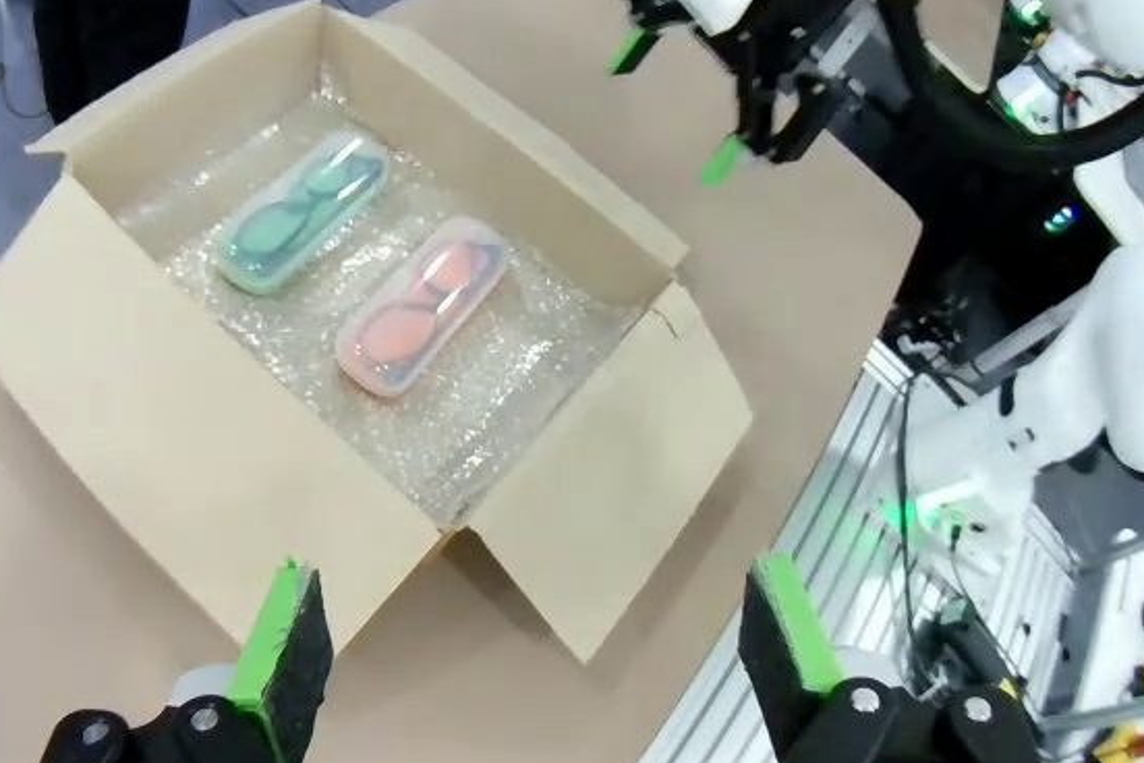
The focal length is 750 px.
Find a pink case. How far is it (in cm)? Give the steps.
Position in the image: (421, 303)
Edges: (390, 278), (455, 333)
Apparent size = √((455 − 390)² + (333 − 278)²) = 85 px
Physical size ≈ 6.5 cm
Depth = focal length × physical size / apparent size = 750 × 6.5 / 85 = 57.4 cm
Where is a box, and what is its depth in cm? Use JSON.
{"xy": [152, 421], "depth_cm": 40.8}
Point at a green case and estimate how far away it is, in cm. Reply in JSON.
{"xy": [301, 210], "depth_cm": 53.4}
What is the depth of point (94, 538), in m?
0.43
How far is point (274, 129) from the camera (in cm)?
58.6
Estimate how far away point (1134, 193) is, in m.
1.49
